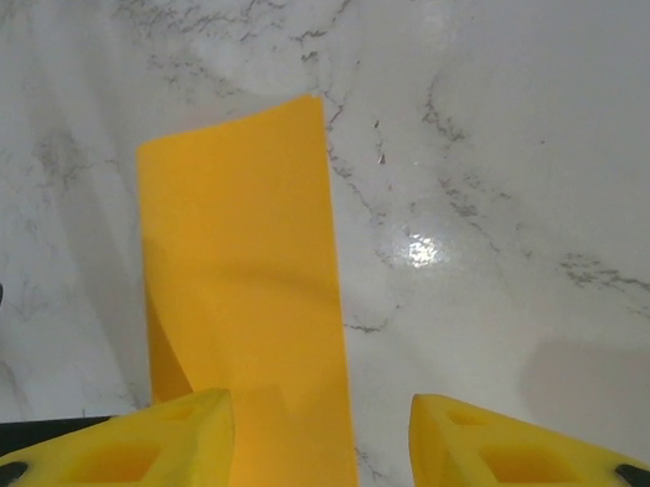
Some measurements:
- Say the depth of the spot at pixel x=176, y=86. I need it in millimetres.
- 207mm.
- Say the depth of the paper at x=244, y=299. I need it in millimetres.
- 181mm.
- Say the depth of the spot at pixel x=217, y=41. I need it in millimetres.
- 186mm.
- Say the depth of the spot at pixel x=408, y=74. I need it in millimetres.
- 130mm.
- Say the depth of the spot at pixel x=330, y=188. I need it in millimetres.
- 151mm.
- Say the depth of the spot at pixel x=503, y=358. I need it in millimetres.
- 117mm.
